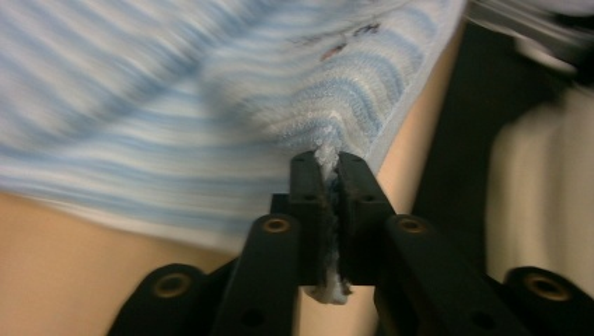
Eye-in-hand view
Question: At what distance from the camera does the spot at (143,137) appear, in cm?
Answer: The z-distance from the camera to the spot at (143,137) is 19.3 cm.

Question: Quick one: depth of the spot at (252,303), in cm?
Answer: Looking through the camera, the spot at (252,303) is about 5.2 cm away.

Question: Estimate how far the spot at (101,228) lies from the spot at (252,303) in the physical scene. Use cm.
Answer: In the real scene, the spot at (252,303) and the spot at (101,228) are separated by 16.5 cm, point to point.

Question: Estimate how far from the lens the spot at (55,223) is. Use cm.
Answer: The spot at (55,223) appears at a camera distance of 17.6 cm.

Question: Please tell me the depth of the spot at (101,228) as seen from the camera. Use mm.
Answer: The camera is separated from the spot at (101,228) by 177 mm.

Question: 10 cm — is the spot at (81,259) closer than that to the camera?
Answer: no

